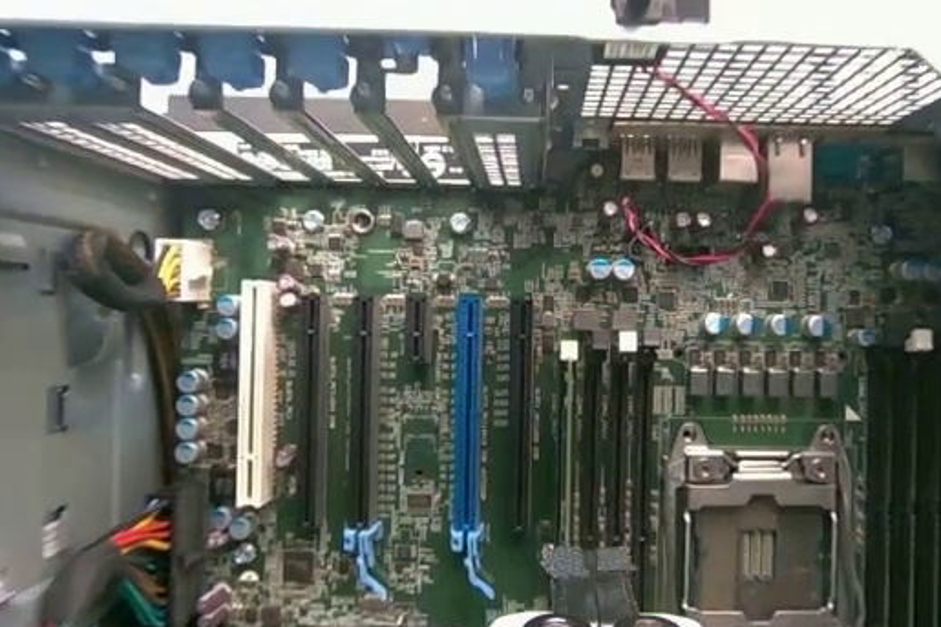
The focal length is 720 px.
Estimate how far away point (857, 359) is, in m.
0.291
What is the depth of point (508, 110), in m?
0.180
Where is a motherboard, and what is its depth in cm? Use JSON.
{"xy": [463, 401], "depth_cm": 28.0}
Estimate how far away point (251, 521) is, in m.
0.280
